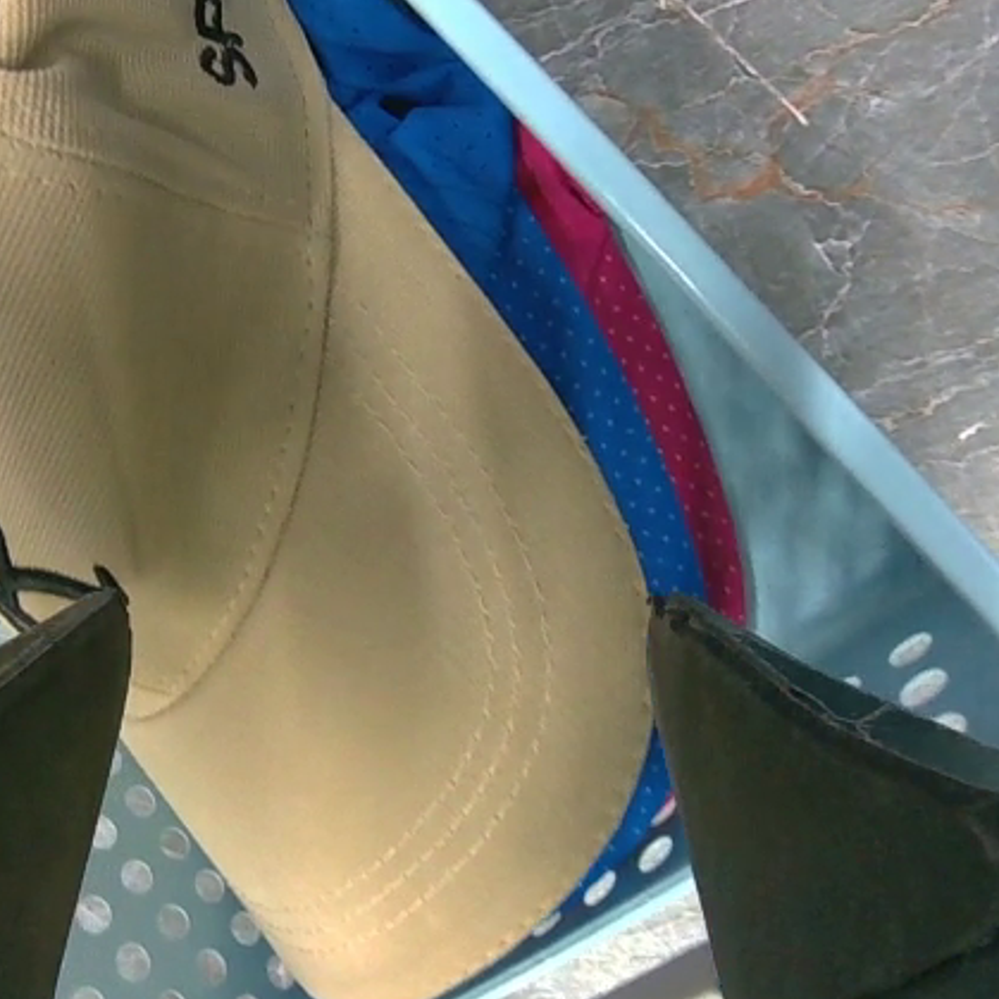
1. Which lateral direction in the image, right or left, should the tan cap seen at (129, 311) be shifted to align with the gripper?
right
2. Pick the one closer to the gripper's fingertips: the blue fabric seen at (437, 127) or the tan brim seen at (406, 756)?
the tan brim
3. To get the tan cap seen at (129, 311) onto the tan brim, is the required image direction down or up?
down
